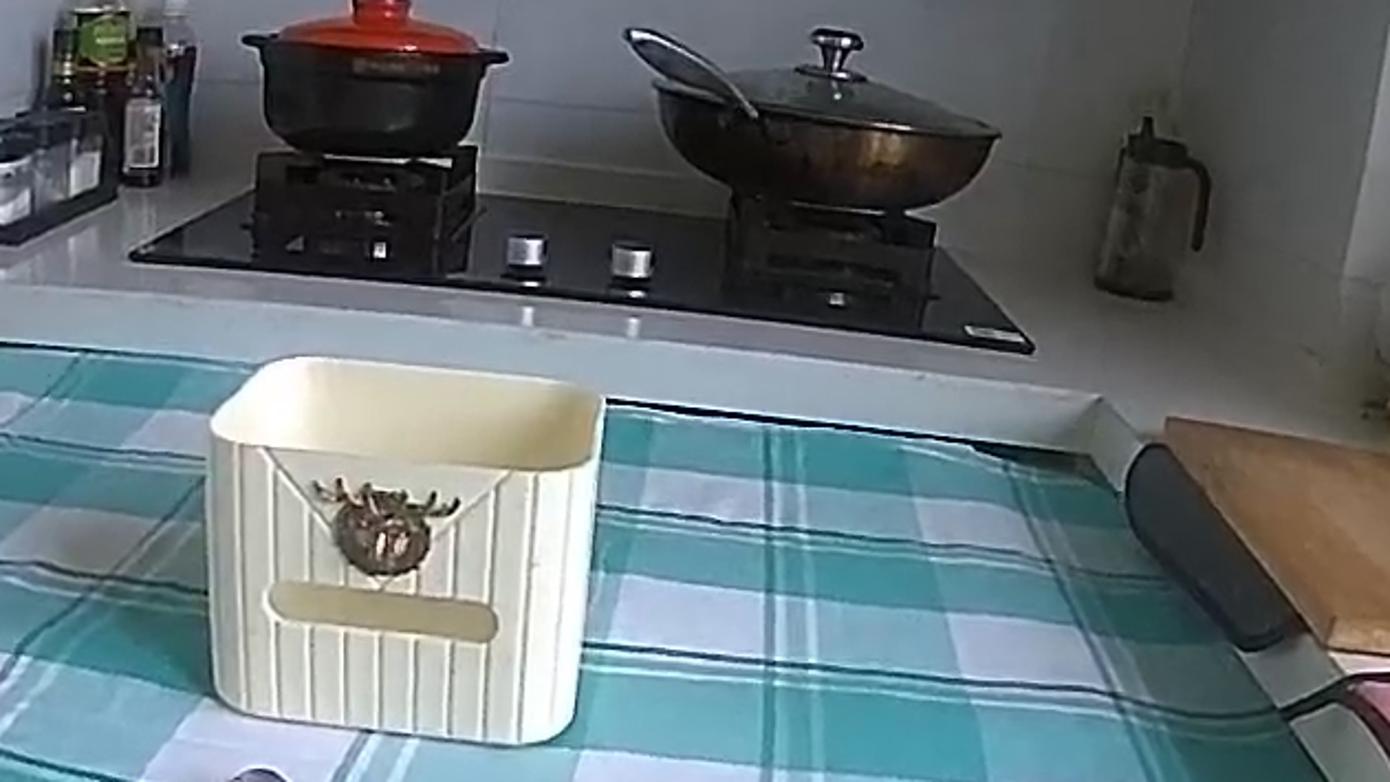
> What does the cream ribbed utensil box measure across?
about 6.3 in
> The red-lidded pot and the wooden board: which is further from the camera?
the red-lidded pot
